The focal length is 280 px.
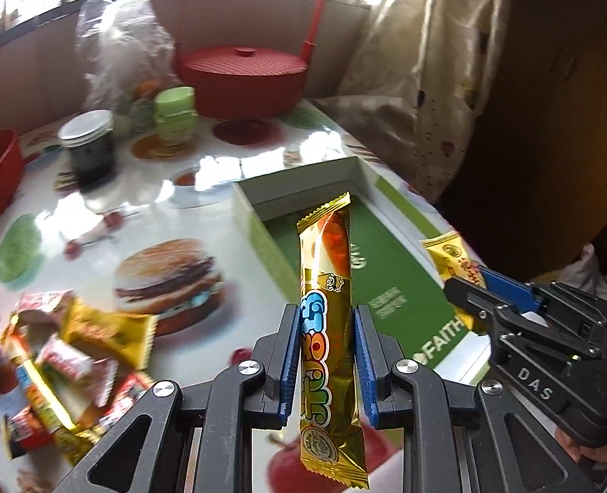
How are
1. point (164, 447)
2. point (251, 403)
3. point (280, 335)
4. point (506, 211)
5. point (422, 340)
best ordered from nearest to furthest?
1. point (164, 447)
2. point (251, 403)
3. point (280, 335)
4. point (422, 340)
5. point (506, 211)

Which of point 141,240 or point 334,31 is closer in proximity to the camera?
point 141,240

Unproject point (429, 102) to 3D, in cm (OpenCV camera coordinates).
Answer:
(28.5, -33.5, 54.1)

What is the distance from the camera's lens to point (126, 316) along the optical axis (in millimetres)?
163

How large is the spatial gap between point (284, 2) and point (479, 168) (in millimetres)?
751

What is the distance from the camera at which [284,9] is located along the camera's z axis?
0.449 meters

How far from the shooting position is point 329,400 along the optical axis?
92 millimetres

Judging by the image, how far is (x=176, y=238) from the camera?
0.231m

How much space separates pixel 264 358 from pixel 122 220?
0.744 ft

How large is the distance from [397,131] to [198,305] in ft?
1.908

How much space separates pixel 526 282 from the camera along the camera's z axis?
76.3 centimetres

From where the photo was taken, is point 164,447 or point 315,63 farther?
point 315,63

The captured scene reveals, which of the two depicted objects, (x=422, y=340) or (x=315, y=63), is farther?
(x=315, y=63)

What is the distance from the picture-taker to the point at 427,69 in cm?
49.9

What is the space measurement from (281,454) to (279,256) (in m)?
0.135

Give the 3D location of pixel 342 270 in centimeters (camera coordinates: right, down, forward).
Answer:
(1.6, 1.0, 11.4)

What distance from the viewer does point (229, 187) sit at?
0.283 m

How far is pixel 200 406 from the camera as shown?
67 millimetres

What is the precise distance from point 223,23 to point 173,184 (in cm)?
39.6

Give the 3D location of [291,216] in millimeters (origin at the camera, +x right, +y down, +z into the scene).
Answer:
(-11, -29, 269)

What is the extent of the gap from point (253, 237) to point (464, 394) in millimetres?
192

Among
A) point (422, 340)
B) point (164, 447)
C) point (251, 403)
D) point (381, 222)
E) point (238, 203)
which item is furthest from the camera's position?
point (381, 222)

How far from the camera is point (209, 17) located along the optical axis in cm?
38.3
